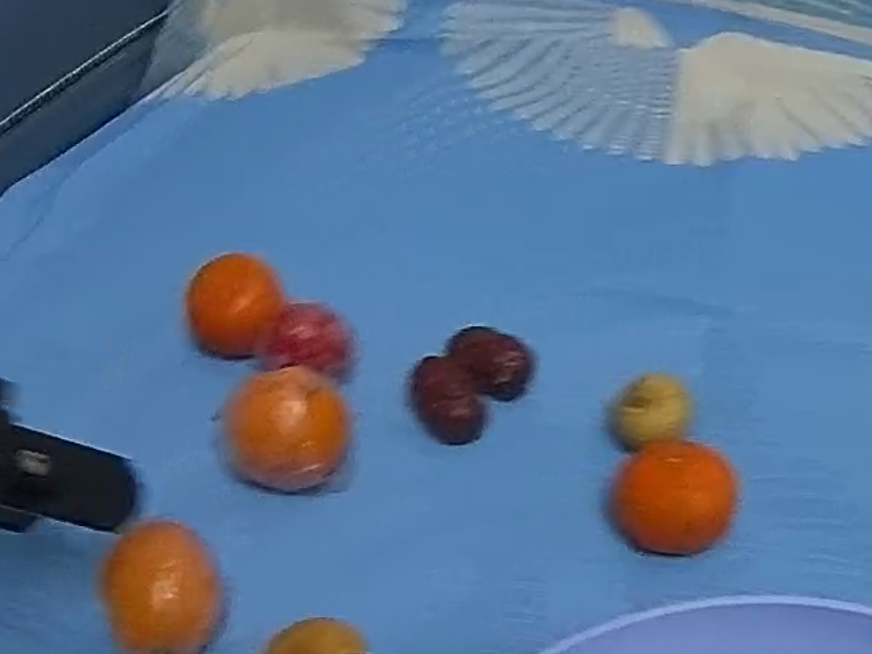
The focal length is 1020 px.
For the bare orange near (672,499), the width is 3.9cm.
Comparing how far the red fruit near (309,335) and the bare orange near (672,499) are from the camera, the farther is the red fruit.
